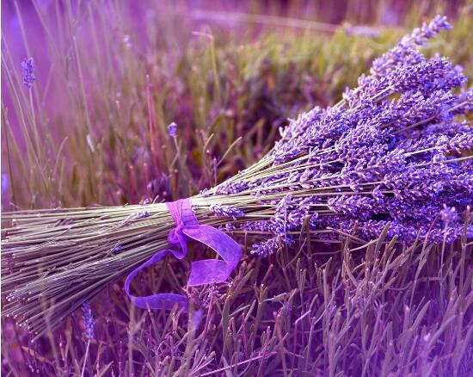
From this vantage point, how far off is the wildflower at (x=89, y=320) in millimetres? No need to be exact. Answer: 806
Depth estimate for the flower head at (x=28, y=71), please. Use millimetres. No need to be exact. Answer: 859
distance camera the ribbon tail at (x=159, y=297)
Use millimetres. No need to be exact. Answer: 820
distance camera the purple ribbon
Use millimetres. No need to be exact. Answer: 825
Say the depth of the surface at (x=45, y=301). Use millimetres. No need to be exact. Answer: 797
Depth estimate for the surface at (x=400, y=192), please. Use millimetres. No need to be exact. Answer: 790
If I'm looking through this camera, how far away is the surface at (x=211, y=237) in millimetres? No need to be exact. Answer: 818
